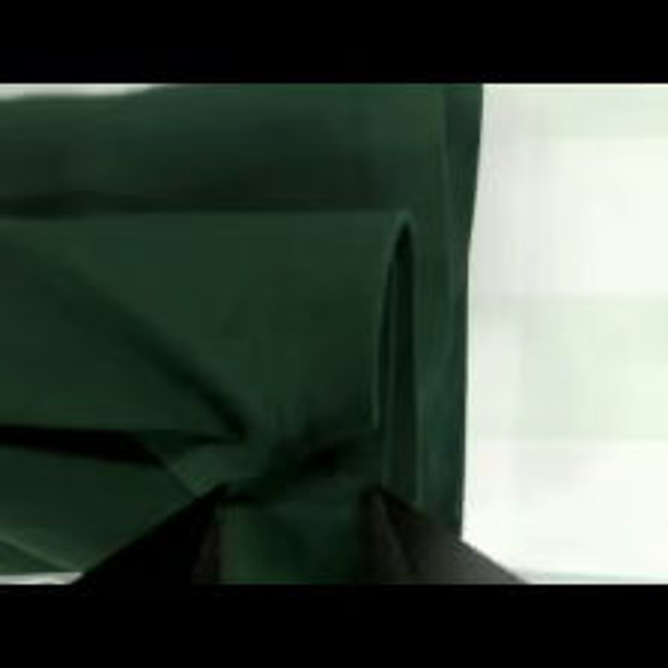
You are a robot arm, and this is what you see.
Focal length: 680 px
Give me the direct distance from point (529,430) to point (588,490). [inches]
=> ~0.9 inches
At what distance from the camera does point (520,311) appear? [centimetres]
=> ~18.7 centimetres
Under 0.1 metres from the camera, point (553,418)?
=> no
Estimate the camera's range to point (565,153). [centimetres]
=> ~17.9 centimetres
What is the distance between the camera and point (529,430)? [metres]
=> ~0.193 metres
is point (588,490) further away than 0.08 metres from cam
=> yes
